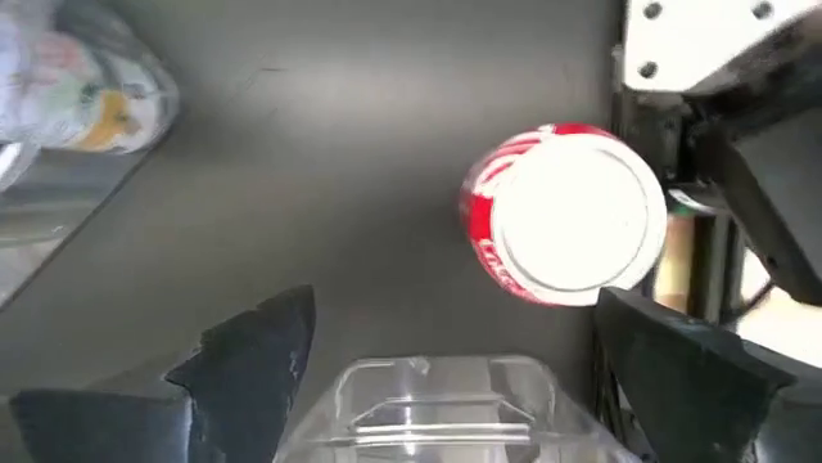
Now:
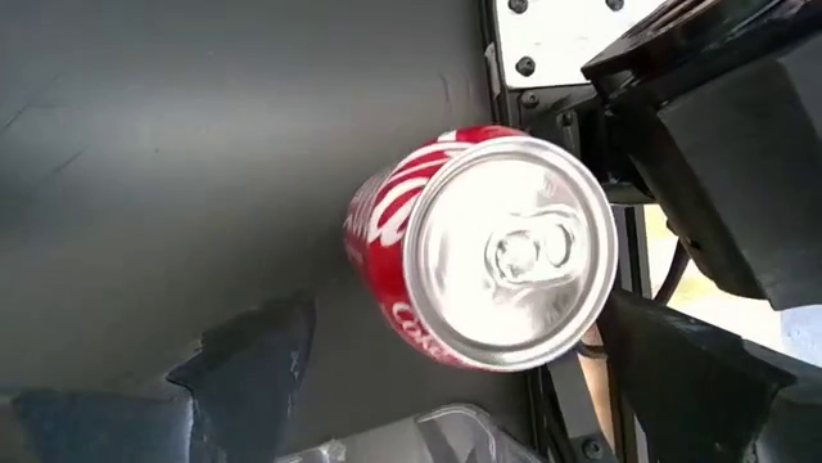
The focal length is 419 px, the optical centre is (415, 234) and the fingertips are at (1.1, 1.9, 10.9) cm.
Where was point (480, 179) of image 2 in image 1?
[565, 167]
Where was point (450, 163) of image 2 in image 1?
[540, 151]
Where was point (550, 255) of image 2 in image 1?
[612, 239]
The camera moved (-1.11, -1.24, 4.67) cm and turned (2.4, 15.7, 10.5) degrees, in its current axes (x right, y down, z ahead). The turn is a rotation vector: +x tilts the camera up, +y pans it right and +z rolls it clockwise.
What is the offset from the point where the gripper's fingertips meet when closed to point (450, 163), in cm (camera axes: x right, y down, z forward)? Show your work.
Same point in image 1: (540, 151)
Lens distortion: small
Without the rotation = (540, 151) rotated by (-2.4, -15.7, -10.5) degrees = (407, 162)
Disparity in x = 407 - 450 = -43 px
Pixels from centre = 407 - 415 = -8 px
Depth = (focal length * move right - pixels from centre * move ahead) / disparity = (419 * (-1.11) - (-8) * 4.67) / (-43) = (-465.09 - (-37.36)) / (-43) = -427.73 / (-43) = 9.9 cm
Right of the camera = (x - centre x) * depth / focal length = (450 - 415) * 9.9 / 419 = 0.8 cm
Down from the camera = (y - centre y) * depth / focal length = (163 - 234) * 9.9 / 419 = -1.7 cm
From the fingertips = (right, down, depth) - fingertips = (0.8, -1.7, 9.9) - (1.1, 1.9, 10.9) = (-0.3, -3.6, -1.0) cm
Is that point where the fingertips would close? no
